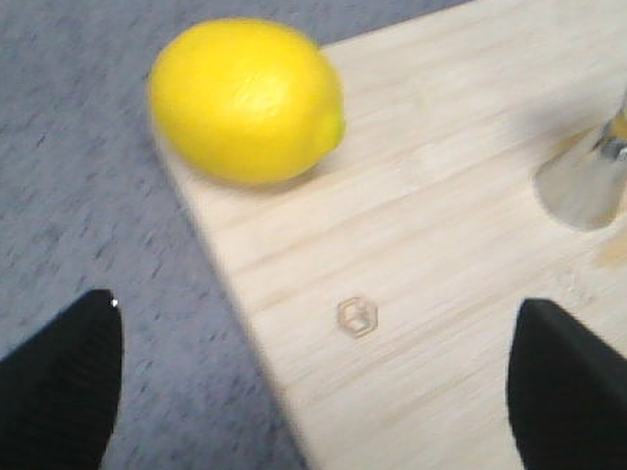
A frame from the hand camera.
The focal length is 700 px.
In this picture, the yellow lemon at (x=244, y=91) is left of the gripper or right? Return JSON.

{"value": "left"}

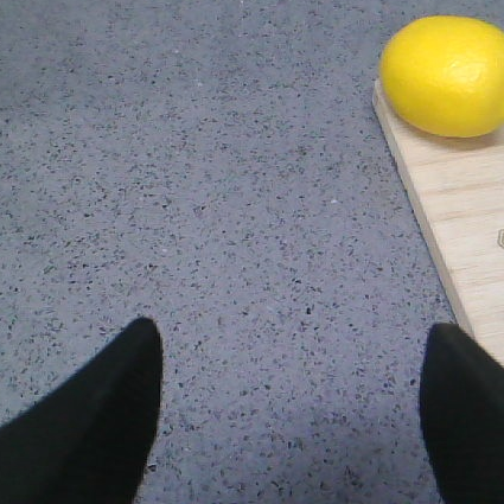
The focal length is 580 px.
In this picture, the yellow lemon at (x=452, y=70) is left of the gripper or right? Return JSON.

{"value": "right"}

